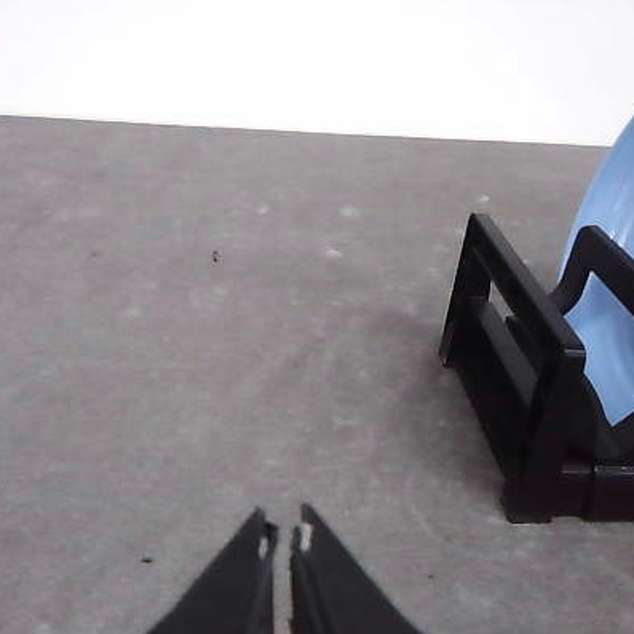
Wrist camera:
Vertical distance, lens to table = 21cm
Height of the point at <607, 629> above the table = 0cm
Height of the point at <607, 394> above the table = 3cm
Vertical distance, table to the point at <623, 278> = 7cm
